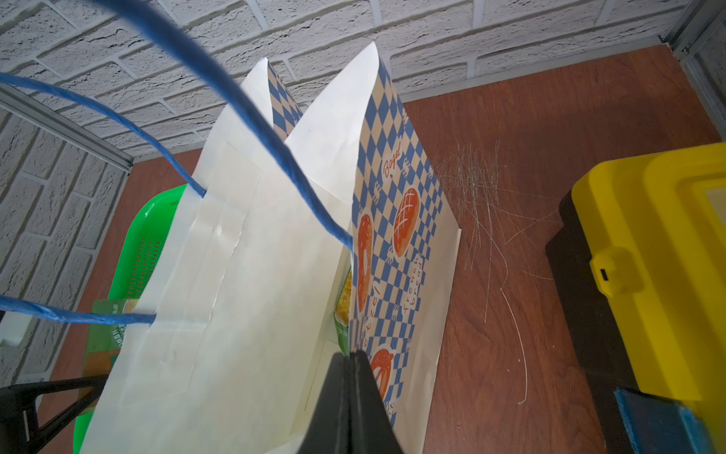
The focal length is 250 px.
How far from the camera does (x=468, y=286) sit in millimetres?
331

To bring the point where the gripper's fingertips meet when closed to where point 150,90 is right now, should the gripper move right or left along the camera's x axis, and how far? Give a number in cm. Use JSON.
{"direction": "left", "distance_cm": 41.3}

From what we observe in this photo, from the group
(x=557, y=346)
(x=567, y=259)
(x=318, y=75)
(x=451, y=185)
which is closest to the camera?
(x=567, y=259)

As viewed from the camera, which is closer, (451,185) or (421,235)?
(421,235)

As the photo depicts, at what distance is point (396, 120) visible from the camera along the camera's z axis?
0.141 metres

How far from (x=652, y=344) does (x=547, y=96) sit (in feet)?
1.180

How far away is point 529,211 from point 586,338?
15.5 centimetres

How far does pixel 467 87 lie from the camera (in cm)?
44.7

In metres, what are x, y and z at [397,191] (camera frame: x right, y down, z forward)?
(0.027, -0.018, 0.152)

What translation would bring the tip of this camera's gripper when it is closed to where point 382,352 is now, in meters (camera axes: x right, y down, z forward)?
(0.019, 0.026, 0.067)

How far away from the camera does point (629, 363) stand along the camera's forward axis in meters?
0.173

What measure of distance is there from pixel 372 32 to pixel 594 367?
478 millimetres

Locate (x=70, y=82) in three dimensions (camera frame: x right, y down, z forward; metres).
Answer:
(-0.569, -0.267, 0.513)

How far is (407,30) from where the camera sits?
0.397 m

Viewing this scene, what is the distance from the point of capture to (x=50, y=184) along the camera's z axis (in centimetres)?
59.6

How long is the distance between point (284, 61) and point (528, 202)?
1.446 feet

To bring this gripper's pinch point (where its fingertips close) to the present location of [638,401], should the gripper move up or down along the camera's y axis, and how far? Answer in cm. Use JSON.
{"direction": "down", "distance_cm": 5.9}

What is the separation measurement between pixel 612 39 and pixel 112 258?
1039mm

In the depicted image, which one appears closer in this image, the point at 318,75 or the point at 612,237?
the point at 612,237

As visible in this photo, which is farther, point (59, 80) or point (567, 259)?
point (59, 80)

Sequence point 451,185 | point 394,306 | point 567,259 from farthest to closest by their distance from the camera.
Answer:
point 451,185
point 567,259
point 394,306

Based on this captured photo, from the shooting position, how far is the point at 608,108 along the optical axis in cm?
35.3

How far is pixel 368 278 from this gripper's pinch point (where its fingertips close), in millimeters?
34

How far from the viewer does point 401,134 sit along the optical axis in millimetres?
149

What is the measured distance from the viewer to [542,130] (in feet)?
1.217

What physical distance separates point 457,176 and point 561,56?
256mm

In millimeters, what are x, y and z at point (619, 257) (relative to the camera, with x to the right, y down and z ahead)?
(186, 22, 177)
